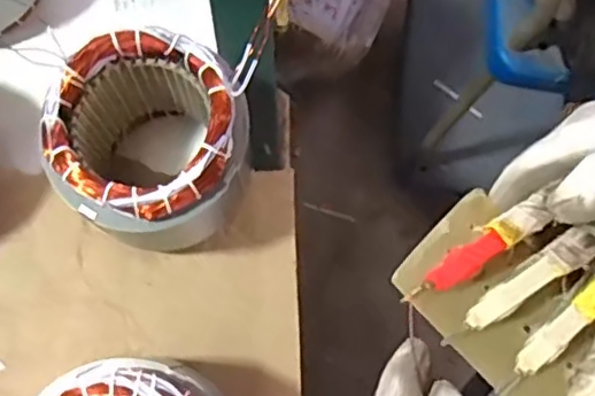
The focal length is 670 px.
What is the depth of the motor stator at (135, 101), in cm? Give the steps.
Edges: (149, 28), (149, 250)
True span ≈ 18.1 cm
Span in pixels = 250 - 28 = 222 px
Depth = focal length * true span / span in pixels = 670 * 18.1 / 222 = 54.6 cm
